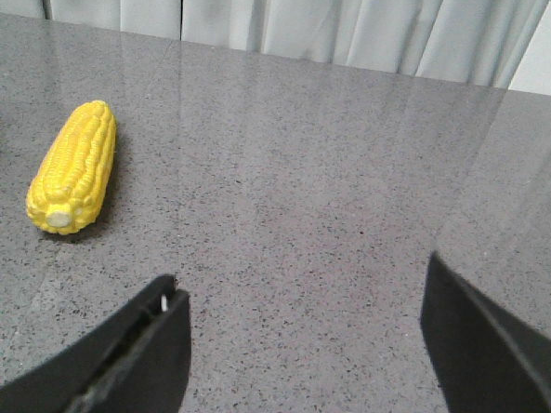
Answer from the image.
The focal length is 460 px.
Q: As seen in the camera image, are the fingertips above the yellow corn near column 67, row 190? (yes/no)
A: no
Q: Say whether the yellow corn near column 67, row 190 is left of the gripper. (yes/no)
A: yes
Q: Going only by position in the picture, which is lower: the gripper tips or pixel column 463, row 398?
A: pixel column 463, row 398
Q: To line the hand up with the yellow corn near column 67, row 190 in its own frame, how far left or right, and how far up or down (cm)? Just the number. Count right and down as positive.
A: -16.4, 5.0
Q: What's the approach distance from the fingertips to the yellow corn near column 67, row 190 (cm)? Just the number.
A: 20.0
